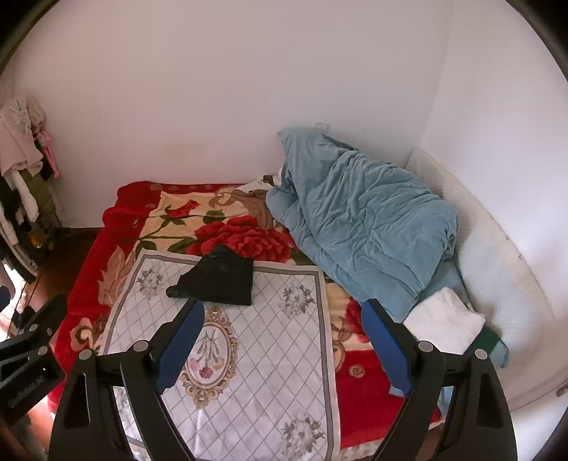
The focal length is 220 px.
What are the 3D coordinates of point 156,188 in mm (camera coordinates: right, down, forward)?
(-814, -325, 1178)

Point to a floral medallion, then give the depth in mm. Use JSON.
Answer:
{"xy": [208, 358], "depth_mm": 602}

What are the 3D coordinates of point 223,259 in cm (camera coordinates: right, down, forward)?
(-24.2, 7.8, 82.5)

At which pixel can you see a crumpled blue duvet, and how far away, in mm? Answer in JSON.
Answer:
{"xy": [359, 220], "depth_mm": 890}

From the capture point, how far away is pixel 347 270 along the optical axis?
0.845m

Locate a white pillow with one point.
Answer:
(508, 284)

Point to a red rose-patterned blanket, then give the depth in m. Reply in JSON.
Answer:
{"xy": [199, 227], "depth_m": 1.024}

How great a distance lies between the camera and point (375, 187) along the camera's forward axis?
0.835 metres

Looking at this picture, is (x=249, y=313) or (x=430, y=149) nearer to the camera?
(x=249, y=313)

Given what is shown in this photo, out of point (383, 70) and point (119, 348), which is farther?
point (383, 70)

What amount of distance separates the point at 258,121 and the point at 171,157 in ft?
1.876

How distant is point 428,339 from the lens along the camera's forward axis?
630 millimetres

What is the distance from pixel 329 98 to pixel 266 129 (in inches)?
15.51

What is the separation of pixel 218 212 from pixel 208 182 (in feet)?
1.018

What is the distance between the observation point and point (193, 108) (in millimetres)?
940

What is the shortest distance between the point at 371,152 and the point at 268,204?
0.746m

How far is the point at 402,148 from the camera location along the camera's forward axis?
120.4 centimetres

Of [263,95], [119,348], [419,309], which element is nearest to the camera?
[119,348]

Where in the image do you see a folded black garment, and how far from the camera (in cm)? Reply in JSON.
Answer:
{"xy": [218, 280], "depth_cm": 77.9}

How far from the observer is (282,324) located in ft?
2.417

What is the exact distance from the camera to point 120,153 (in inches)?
39.62

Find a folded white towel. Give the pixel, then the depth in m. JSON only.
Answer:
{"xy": [444, 328], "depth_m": 0.598}

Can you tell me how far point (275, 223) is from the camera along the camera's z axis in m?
1.101
